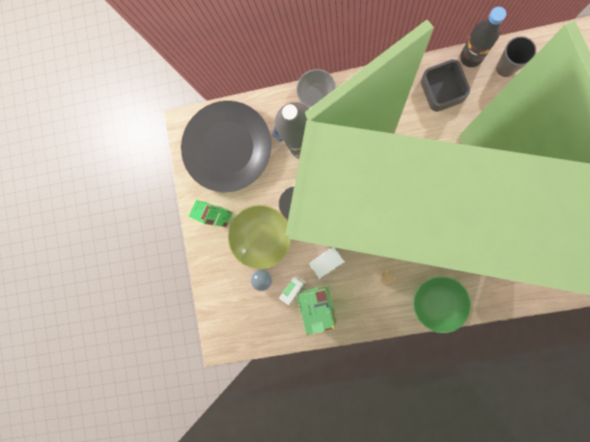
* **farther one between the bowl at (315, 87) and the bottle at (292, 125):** bowl
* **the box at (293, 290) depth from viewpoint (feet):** 3.9
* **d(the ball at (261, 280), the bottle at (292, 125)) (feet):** 1.4
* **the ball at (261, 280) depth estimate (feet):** 4.0
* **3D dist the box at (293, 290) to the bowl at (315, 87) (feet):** 1.8
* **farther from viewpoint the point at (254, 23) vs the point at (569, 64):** point at (254, 23)
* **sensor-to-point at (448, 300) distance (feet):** 4.0
